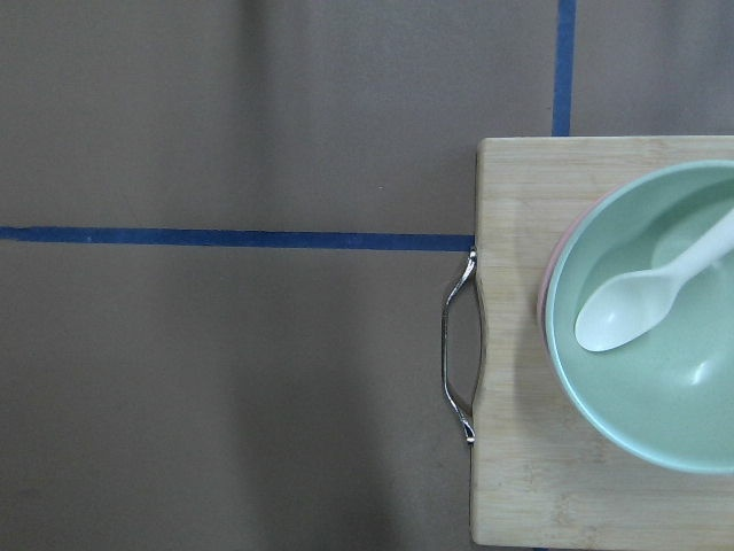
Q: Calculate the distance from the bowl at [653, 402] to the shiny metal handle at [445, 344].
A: 11.4 centimeters
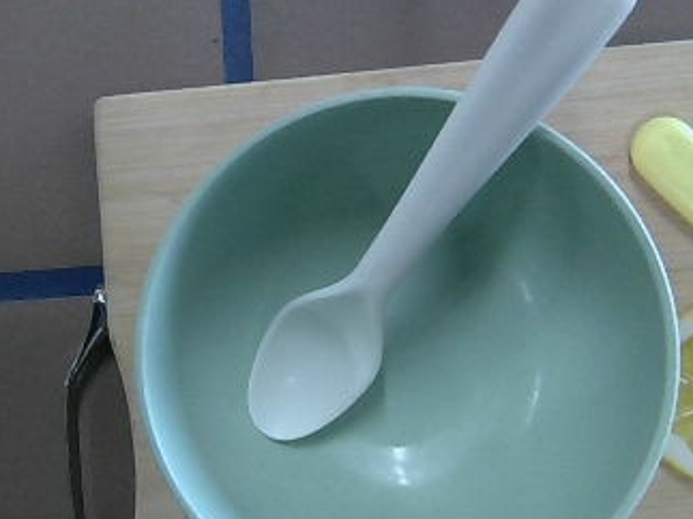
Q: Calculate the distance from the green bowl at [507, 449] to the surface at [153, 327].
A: 10.9 centimeters
